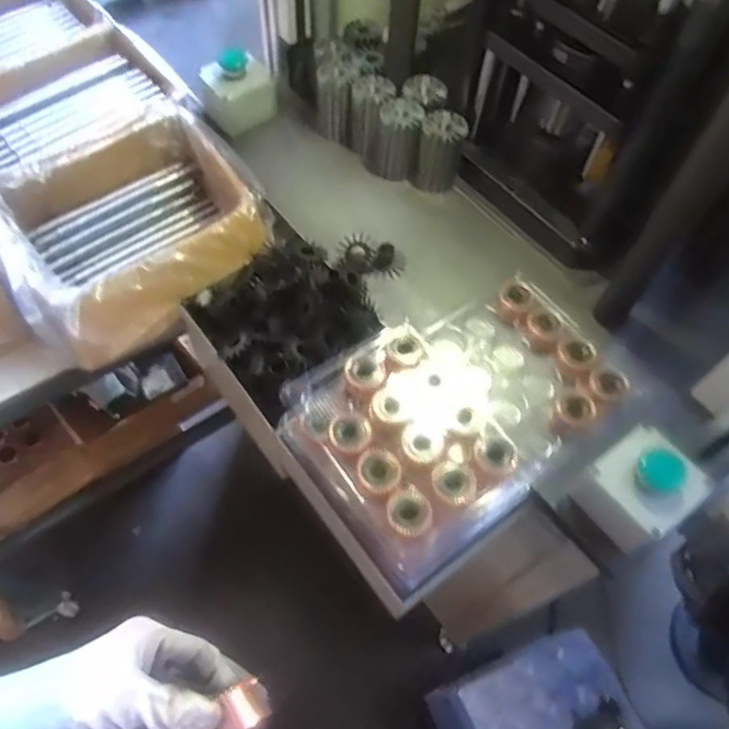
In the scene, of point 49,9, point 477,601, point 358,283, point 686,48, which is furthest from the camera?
point 477,601

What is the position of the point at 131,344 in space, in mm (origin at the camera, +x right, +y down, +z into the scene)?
(-282, -24, 723)

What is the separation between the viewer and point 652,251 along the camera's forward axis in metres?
0.610

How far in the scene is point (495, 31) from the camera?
681 millimetres

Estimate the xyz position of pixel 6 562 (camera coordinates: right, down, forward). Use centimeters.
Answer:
(-72.6, 40.0, 119.3)

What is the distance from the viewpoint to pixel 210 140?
31.37 inches

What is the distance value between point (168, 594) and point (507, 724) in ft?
2.955

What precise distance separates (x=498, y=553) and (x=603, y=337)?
0.762m

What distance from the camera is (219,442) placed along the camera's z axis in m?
1.406

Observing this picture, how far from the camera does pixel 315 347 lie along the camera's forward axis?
657mm

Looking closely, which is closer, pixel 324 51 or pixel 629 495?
pixel 629 495

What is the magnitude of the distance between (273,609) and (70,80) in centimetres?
119.1

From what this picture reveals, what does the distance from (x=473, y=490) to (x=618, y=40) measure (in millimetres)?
445

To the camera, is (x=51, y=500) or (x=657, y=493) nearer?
(x=657, y=493)

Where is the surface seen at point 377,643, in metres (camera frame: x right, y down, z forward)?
(0.027, 0.644, 1.417)

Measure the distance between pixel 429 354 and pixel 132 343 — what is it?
0.355m

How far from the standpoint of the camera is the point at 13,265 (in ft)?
2.276

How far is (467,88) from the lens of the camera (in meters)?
0.739

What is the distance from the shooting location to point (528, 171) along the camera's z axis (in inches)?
29.99

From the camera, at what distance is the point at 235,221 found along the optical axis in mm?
742

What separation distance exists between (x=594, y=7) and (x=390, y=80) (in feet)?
0.805

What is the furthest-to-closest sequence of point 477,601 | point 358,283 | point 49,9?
point 477,601 → point 49,9 → point 358,283

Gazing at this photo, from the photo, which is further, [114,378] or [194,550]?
[194,550]
